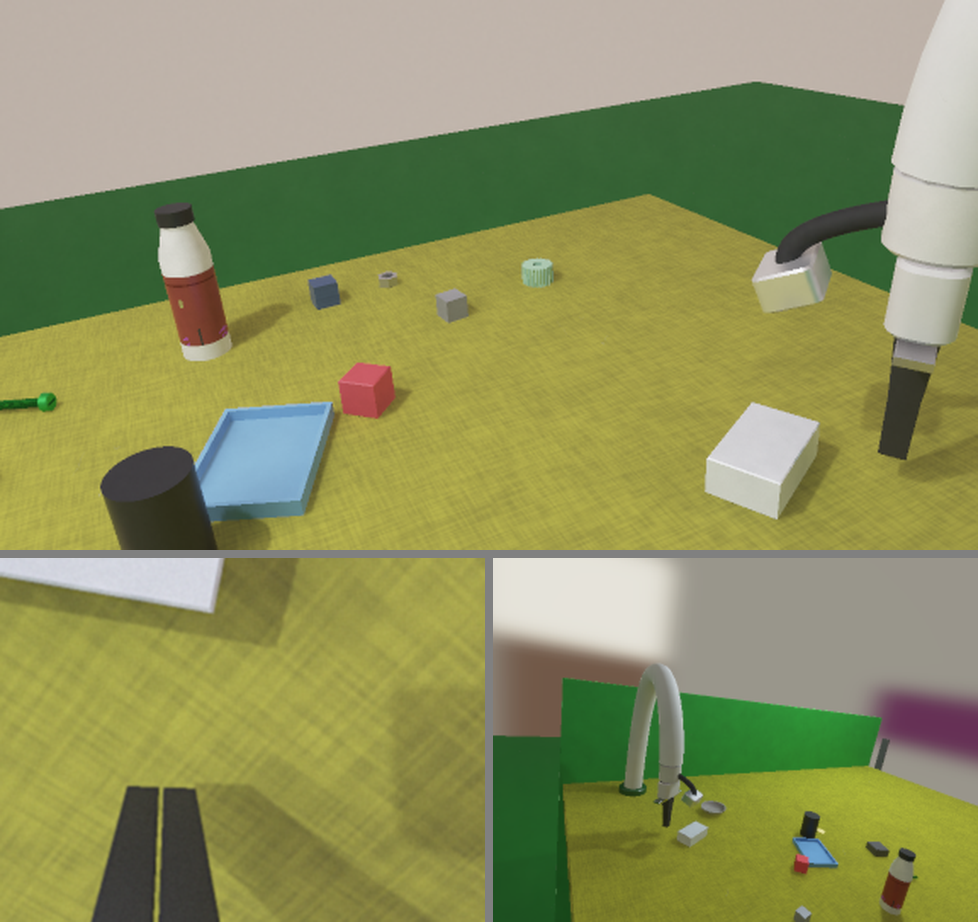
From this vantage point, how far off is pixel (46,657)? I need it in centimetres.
Approx. 11.2cm.
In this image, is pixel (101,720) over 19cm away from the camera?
No.
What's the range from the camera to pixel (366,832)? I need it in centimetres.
Approx. 14.1cm.
